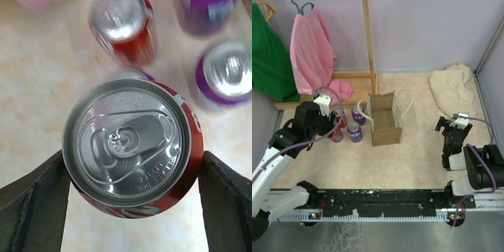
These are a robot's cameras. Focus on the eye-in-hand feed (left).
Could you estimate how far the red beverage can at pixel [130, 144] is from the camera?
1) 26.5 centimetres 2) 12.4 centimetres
2) 12.4 centimetres
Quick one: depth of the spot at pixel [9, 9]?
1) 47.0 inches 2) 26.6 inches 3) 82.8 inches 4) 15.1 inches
4) 15.1 inches
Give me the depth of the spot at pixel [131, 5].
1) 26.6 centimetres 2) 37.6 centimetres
1) 26.6 centimetres
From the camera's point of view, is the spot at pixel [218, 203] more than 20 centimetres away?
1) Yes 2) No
2) No
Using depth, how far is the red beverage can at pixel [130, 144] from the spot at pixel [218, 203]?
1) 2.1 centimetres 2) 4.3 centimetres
2) 4.3 centimetres
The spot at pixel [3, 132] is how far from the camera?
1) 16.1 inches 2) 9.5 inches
1) 16.1 inches
